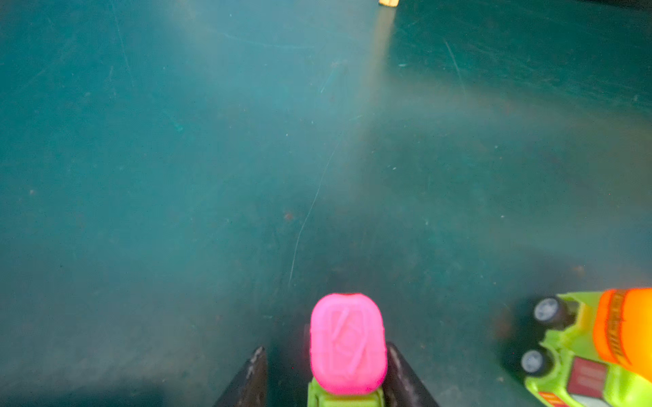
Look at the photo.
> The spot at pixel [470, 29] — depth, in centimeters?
16.7 cm or so.
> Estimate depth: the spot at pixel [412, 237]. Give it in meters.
The spot at pixel [412, 237] sits about 0.119 m away.
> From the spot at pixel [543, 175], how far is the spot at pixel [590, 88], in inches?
Close to 3.2 in.
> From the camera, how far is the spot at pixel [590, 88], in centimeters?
Its depth is about 15.2 cm.
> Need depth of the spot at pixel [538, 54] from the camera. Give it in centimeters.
It's roughly 16.1 cm from the lens.
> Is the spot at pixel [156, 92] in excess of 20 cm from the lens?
no
